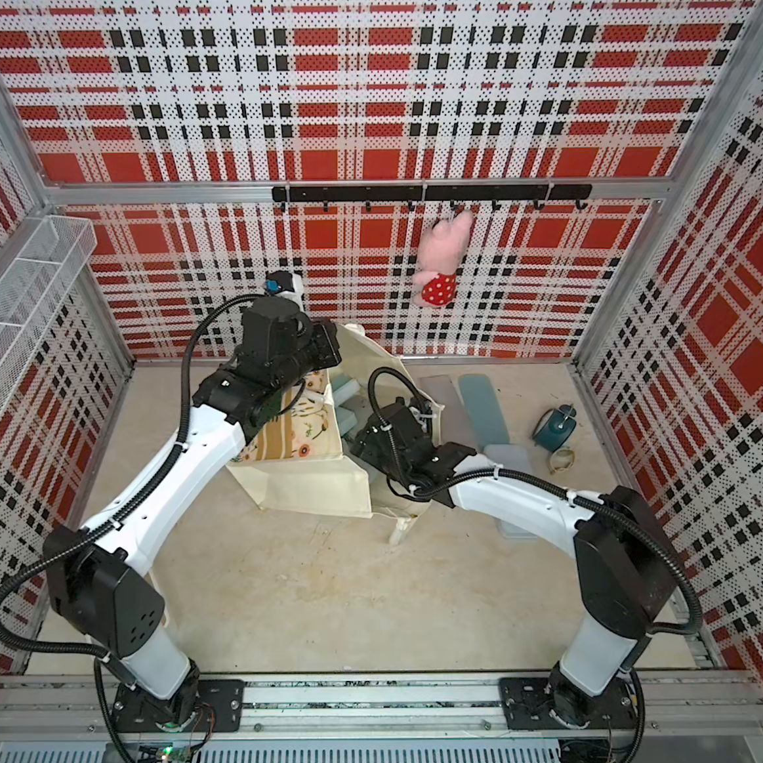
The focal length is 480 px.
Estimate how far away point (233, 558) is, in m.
0.92
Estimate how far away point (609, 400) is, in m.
1.17
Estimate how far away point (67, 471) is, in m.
1.02
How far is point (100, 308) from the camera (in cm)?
110.7
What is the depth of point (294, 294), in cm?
67.2
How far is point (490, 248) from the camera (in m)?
1.05
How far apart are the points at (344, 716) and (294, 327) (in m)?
0.60
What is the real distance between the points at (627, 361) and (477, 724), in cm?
82.0
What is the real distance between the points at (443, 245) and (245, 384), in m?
0.56
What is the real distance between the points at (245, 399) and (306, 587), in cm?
47.1
